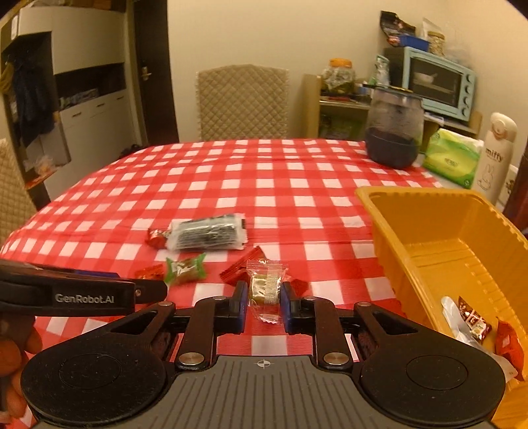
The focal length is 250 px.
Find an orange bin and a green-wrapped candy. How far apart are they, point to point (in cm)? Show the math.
Orange bin: at (439, 228), depth ≈ 25.3 cm
Green-wrapped candy: at (185, 269), depth ≈ 22.2 cm
Difference in the image plane ≈ 29.7 cm
Depth difference = 25.3 − 22.2 = 3.1 cm
Total distance = √(difference in the image plane² + depth difference²) = √(29.7² + 3.1²) = 29.9 cm
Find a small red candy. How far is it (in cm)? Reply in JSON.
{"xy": [157, 238], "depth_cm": 25.4}
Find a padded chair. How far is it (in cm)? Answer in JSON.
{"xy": [243, 102], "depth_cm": 100.6}
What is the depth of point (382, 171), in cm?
42.4
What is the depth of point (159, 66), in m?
2.281
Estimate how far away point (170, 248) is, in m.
0.248
